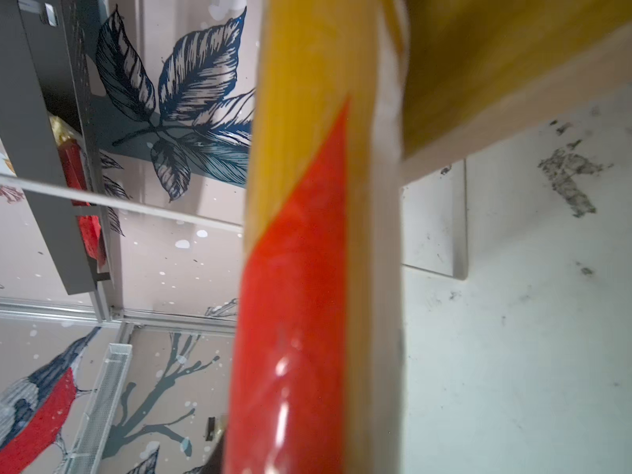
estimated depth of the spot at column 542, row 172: 19.1 centimeters
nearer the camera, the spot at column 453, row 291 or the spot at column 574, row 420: the spot at column 574, row 420
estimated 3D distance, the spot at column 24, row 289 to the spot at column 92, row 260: 51.1 centimeters
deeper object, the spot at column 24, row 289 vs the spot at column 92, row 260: the spot at column 24, row 289
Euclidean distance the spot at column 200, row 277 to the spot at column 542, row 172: 69.8 centimeters
